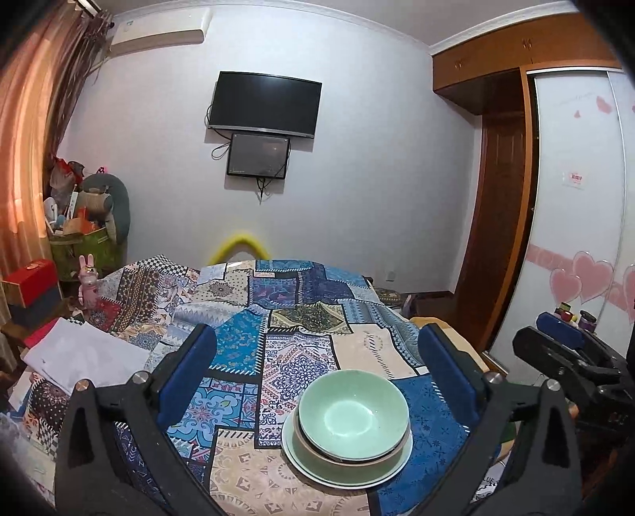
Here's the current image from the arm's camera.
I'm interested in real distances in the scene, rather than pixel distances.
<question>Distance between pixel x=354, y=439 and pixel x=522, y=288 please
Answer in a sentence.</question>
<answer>That's roughly 1416 millimeters.</answer>
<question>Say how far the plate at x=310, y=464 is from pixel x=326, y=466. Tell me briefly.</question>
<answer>About 27 millimeters.</answer>
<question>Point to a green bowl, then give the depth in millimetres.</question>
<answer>x=353, y=417, 298 millimeters</answer>
